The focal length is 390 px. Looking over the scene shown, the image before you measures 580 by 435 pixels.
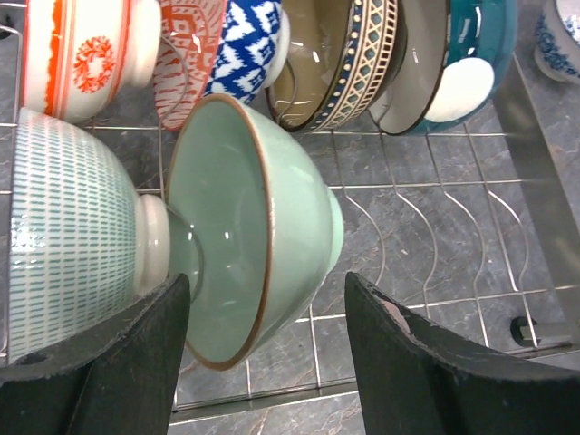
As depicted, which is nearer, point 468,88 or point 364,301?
point 364,301

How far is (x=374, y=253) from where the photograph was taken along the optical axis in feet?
1.000

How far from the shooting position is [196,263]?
20.5 cm

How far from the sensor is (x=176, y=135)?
0.934 ft

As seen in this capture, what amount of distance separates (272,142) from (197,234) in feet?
0.290

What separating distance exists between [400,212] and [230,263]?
0.173m

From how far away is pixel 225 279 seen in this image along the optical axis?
199 millimetres

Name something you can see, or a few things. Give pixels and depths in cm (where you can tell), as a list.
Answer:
- pale green bowl (241, 217)
- striped bowl (63, 217): 12.9 cm

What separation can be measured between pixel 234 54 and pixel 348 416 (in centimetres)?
23.3

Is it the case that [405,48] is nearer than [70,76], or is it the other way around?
[70,76]

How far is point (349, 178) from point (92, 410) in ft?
0.897

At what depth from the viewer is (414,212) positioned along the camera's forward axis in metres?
0.327

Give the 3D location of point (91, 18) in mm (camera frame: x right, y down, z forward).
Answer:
(-86, -86, 163)

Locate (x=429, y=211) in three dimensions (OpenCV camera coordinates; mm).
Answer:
(115, -5, 332)

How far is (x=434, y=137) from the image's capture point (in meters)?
0.358

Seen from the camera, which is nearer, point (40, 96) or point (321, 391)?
point (40, 96)

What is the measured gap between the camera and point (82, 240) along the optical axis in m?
0.132

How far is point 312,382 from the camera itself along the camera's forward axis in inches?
10.29
